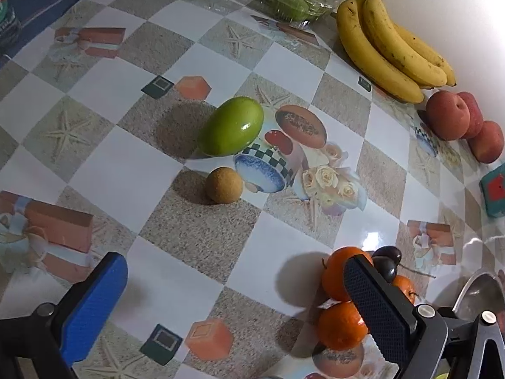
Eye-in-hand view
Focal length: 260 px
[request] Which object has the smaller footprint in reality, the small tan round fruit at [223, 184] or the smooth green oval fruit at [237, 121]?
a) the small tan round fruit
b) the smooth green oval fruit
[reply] a) the small tan round fruit
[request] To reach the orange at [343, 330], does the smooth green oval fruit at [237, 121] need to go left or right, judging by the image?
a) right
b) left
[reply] a) right
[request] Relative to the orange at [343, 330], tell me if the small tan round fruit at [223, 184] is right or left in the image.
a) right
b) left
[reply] b) left
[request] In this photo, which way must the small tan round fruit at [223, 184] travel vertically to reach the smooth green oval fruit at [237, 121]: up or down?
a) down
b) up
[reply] b) up
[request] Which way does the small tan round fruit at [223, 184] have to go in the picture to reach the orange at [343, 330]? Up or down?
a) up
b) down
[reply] b) down
